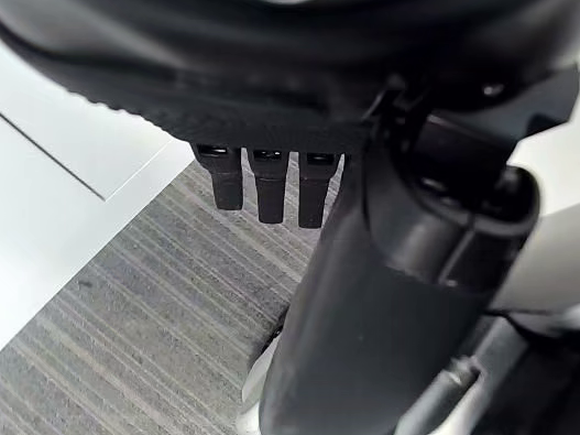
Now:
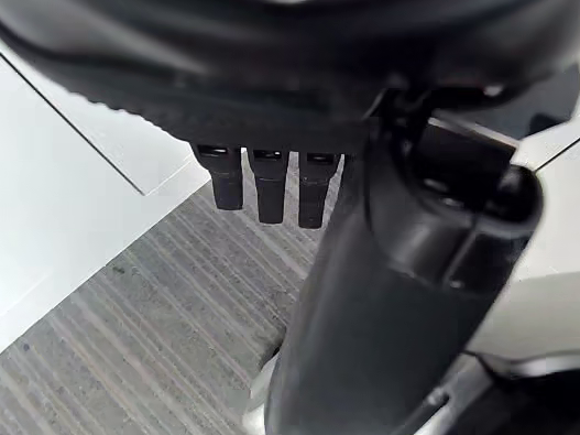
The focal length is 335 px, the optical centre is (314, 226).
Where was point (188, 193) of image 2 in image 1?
[153, 194]
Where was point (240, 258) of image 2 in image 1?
[216, 257]
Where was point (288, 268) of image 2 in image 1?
[269, 262]
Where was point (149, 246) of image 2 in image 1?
[115, 254]
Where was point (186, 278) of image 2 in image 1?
[161, 284]
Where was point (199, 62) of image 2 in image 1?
on the gripper
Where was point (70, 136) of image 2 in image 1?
[9, 139]
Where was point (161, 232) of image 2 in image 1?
[127, 238]
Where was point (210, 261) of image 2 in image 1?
[185, 264]
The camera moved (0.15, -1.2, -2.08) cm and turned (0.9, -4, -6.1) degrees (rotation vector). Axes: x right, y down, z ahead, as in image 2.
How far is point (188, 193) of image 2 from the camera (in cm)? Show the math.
In image 1: (153, 194)
Lens distortion: small
Without the rotation = (153, 194) rotated by (-0.9, 4, 6.1) degrees = (185, 185)
Parallax in y = 185 - 193 = -8 px, too small to triangulate
Estimated depth ~ 71.5 cm
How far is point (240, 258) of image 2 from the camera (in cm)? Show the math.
In image 1: (216, 257)
Lens distortion: small
Without the rotation = (216, 257) rotated by (-0.9, 4, 6.1) degrees = (238, 253)
Parallax in y = 253 - 258 = -5 px, too small to triangulate
Estimated depth ~ 67.6 cm
